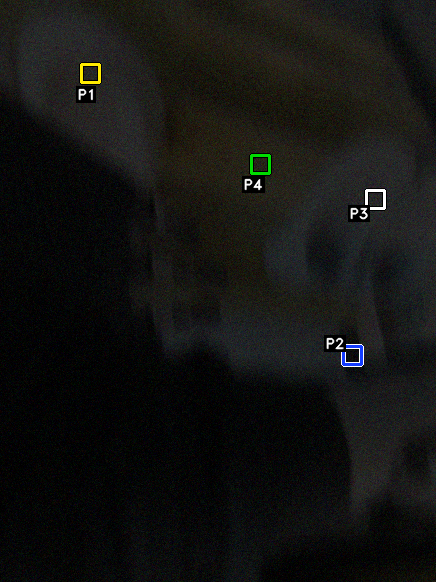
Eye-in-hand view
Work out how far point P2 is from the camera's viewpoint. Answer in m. It's 0.425 meters away.
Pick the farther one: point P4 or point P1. Farther: point P4
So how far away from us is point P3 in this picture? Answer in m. I'd estimate 0.267 meters.
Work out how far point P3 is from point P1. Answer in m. About 0.252 meters.
